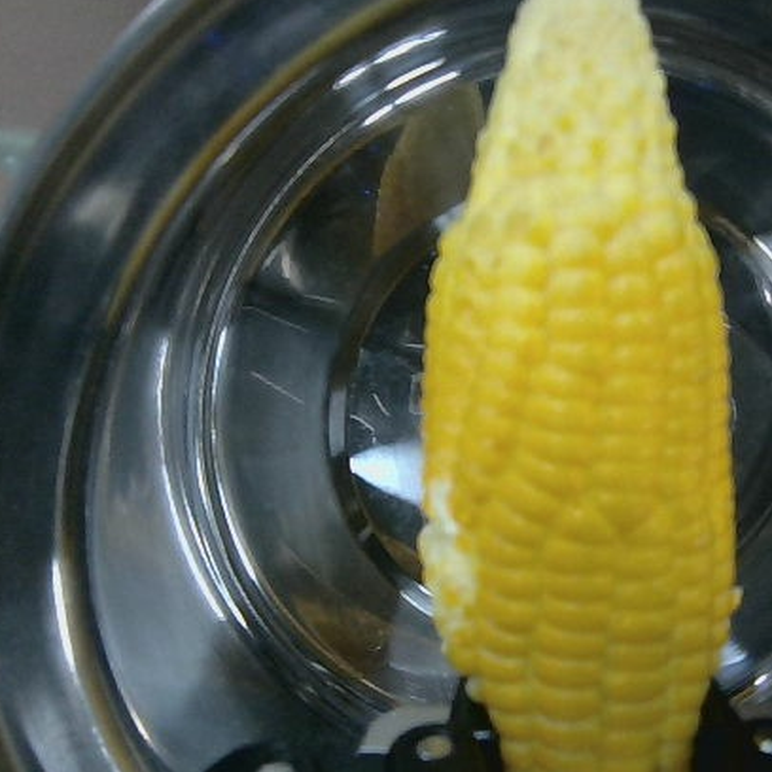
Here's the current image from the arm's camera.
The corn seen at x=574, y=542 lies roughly 2.5 inches from the fingertips.
